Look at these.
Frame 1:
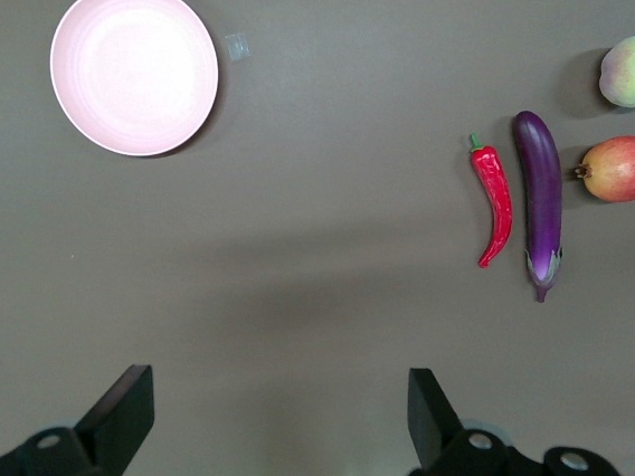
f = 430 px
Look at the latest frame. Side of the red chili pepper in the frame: right.
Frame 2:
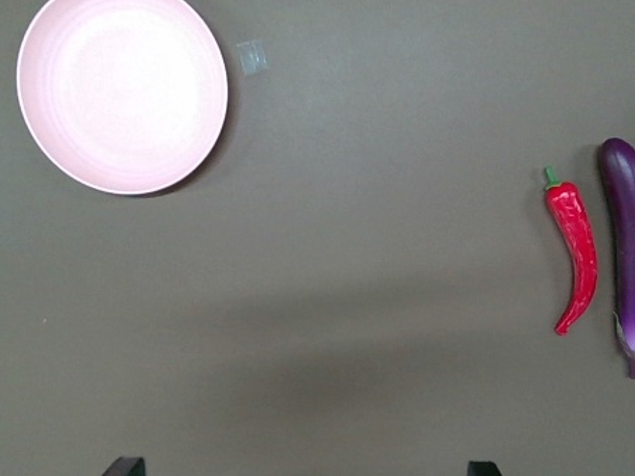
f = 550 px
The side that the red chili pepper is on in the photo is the right.
